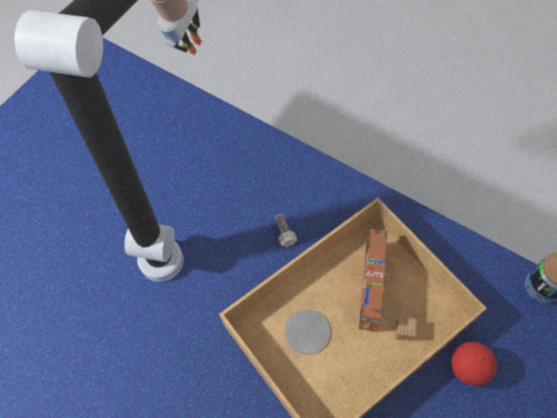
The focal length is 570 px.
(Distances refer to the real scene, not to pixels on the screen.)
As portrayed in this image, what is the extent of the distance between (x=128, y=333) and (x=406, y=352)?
0.55 metres

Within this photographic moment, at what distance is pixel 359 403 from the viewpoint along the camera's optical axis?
106.0 centimetres

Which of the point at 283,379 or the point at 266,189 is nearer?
the point at 283,379

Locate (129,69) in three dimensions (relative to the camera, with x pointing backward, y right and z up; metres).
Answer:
(-1.460, -0.382, 0.358)

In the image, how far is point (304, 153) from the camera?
4.336ft

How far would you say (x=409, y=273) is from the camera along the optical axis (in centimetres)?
117.3

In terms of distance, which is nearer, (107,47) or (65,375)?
(65,375)

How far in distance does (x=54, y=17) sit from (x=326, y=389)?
0.78m

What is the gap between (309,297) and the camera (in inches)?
45.61

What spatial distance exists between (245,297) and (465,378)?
426 mm

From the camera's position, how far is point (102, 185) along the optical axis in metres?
1.30

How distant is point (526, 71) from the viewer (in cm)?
259.3

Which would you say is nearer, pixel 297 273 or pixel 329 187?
pixel 297 273

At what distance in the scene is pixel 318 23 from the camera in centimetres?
277.7

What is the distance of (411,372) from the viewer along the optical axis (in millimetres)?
1013

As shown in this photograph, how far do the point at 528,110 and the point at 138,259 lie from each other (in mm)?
1985

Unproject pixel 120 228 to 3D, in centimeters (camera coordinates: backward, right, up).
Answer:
(-125.0, -34.7, -4.3)

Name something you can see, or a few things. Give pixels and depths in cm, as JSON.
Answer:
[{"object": "box", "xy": [373, 280], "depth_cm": 107.7}, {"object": "block", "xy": [406, 328], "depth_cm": 108.5}, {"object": "bolt", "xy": [285, 231], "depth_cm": 120.6}, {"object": "coaster", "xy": [307, 332], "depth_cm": 112.2}]
